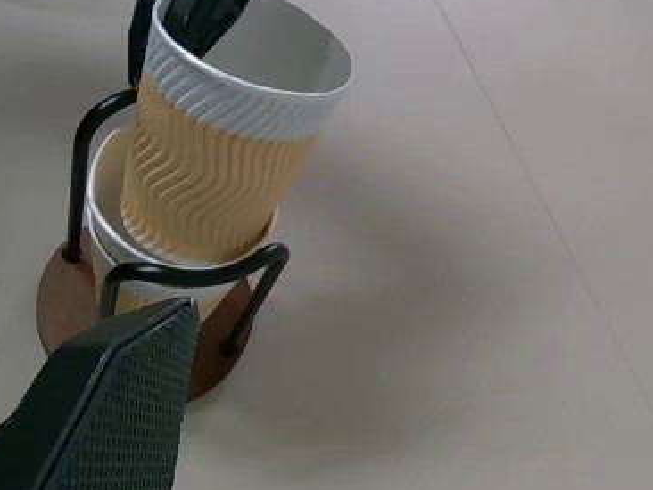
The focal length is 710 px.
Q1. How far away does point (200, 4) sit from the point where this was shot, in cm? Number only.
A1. 23.4

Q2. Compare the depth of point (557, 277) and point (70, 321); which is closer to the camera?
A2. point (70, 321)

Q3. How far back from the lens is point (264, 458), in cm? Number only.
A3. 35.1

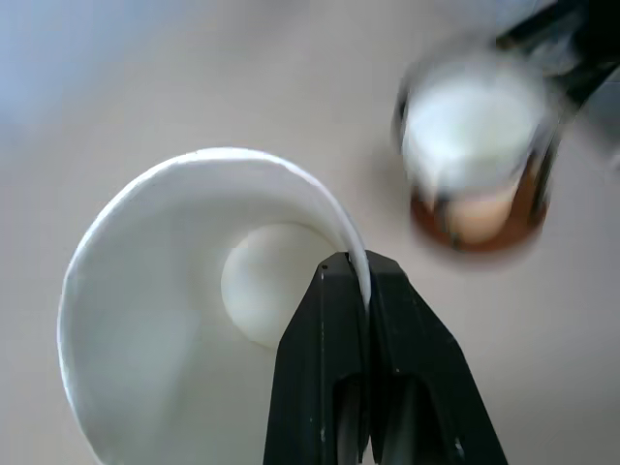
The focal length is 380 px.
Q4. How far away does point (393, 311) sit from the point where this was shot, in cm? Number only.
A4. 6.6

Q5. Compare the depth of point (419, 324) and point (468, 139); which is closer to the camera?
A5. point (419, 324)

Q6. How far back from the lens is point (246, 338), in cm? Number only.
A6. 14.6

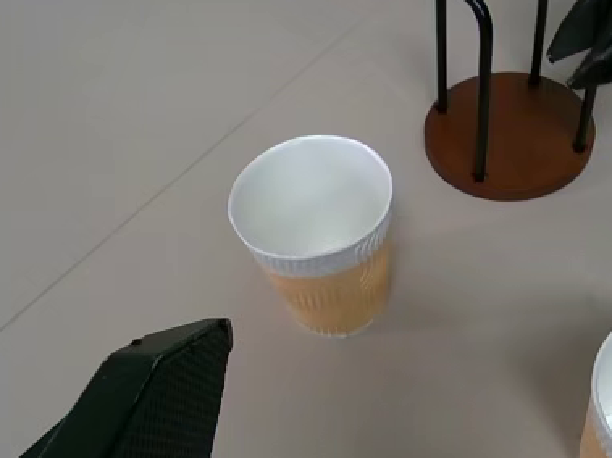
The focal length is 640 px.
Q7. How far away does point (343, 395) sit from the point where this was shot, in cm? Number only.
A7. 31.8

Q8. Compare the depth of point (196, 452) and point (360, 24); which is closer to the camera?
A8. point (196, 452)

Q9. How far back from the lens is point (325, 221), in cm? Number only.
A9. 32.7

